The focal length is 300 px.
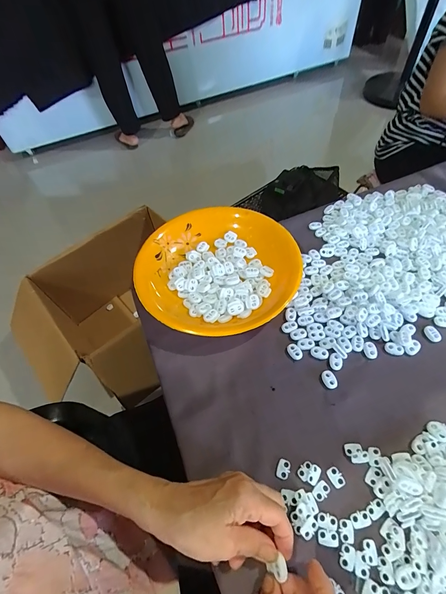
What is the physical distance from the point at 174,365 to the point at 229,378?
0.07 metres

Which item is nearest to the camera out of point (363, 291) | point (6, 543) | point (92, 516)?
point (6, 543)

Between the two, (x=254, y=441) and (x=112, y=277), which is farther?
(x=112, y=277)

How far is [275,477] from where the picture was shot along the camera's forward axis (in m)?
0.31

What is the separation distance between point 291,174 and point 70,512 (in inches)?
34.31

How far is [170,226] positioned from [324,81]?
8.224 ft

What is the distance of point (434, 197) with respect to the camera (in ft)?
1.76

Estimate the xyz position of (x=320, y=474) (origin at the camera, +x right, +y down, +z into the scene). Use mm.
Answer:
(102, 186, 311)

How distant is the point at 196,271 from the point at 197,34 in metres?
1.98

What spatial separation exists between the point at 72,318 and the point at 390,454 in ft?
3.36

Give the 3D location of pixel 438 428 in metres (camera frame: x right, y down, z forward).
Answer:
(0.236, 0.144, 0.325)

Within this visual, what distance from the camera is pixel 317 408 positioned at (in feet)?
1.15

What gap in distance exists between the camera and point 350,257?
18.70 inches

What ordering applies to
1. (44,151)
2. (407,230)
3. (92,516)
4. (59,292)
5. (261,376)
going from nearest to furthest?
(92,516) < (261,376) < (407,230) < (59,292) < (44,151)

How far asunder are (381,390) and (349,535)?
0.511 ft

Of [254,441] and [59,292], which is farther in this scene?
[59,292]

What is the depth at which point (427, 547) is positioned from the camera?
0.27 meters

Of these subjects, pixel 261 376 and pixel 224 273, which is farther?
pixel 224 273

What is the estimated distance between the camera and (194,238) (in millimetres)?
512

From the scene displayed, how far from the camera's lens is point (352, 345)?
39.1 cm

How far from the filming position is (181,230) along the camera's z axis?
50.7 centimetres

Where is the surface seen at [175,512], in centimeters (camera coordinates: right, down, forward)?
(-3.9, 17.8, 24.5)

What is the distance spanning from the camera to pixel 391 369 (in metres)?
0.37
